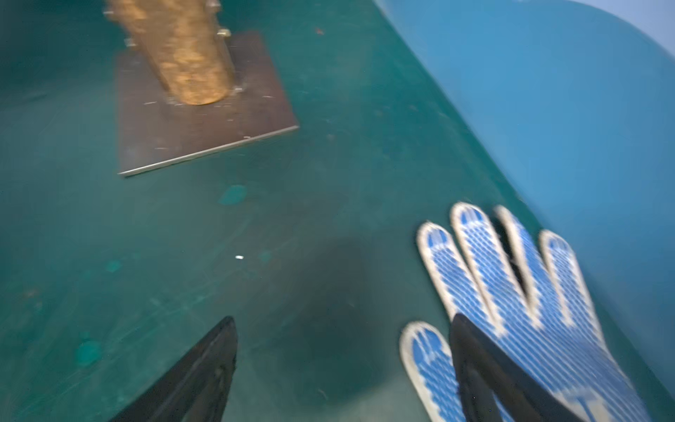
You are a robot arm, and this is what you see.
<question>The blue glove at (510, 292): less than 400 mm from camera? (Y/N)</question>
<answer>Y</answer>
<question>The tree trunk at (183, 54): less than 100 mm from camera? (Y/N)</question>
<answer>N</answer>
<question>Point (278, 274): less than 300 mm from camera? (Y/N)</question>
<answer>Y</answer>
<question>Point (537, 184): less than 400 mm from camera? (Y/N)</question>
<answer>Y</answer>
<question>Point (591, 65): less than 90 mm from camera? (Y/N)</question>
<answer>N</answer>
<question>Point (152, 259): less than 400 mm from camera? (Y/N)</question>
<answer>Y</answer>
